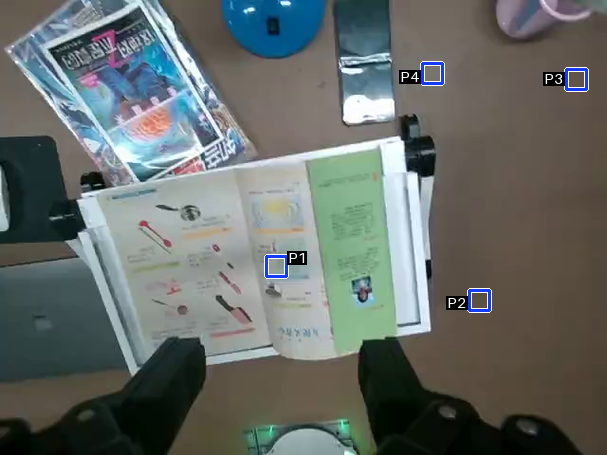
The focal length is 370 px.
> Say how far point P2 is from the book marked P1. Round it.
38cm
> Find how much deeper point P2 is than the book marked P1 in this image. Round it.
18cm
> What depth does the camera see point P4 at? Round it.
52cm
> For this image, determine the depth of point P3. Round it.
52cm
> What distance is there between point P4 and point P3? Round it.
21cm
